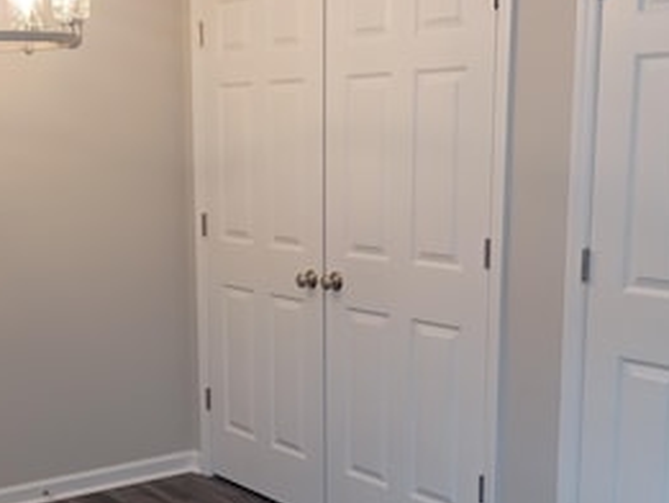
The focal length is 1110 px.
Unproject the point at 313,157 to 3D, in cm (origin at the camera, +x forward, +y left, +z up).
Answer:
(401, 8, 33)

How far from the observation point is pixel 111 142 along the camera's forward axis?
4403 millimetres

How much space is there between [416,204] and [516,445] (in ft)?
2.68

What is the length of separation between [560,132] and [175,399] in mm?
2154

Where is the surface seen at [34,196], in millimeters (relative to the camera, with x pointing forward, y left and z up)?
(4206, 1154, 217)

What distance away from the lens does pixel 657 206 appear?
3022 millimetres

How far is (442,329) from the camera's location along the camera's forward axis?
3638 millimetres

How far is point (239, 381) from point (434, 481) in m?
1.07

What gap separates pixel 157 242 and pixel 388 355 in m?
1.23

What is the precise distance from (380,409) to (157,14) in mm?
1824

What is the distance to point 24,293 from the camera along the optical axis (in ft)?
13.8

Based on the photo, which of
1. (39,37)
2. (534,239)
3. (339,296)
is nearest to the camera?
(39,37)

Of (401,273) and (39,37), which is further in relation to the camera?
(401,273)

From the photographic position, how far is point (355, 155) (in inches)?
152

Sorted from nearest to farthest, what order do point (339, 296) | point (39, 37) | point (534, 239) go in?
point (39, 37)
point (534, 239)
point (339, 296)

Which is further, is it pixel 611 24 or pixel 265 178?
pixel 265 178

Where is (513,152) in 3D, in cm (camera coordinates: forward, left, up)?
(337, -50, 28)

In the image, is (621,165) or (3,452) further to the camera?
(3,452)

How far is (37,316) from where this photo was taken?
168 inches

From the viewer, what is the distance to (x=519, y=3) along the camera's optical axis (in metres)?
3.32

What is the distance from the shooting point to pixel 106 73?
4366 mm

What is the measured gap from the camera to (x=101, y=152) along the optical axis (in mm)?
4377

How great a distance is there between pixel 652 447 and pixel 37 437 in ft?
7.73
